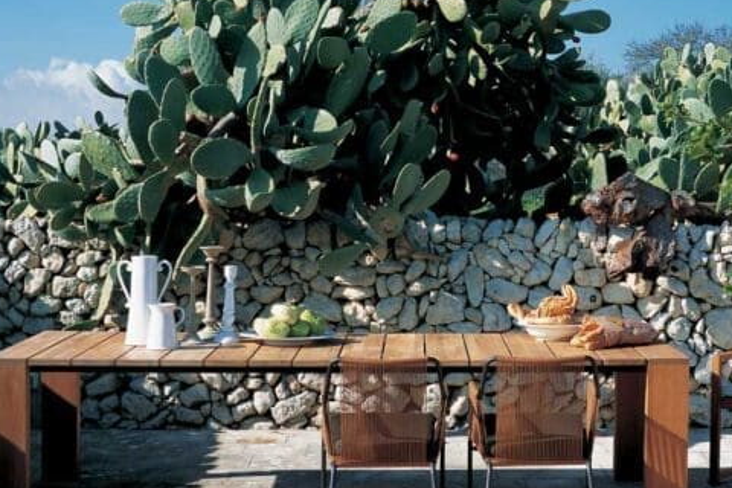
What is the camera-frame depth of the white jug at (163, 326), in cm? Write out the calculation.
Edge pixels: (163, 302), (163, 350)
Actual size across the line of sight: about 22.1 cm
Size in the image = 350 - 302 = 48 px
Focal length: about 1290 px
Distance = focal length * actual size / size in the image = 1290 * 22.1 / 48 = 593.9 cm
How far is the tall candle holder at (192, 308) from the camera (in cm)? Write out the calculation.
Edge pixels: (193, 265), (193, 343)
Actual size across the line of sight: about 36.6 cm
Size in the image = 343 - 265 = 78 px
Distance = focal length * actual size / size in the image = 1290 * 36.6 / 78 = 605.3 cm
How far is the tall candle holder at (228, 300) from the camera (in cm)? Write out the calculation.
Edge pixels: (227, 264), (226, 343)
Actual size across the line of sight: about 37.3 cm
Size in the image = sqrt((227 - 226)^2 + (343 - 264)^2) = 79 px
Distance = focal length * actual size / size in the image = 1290 * 37.3 / 79 = 609.1 cm
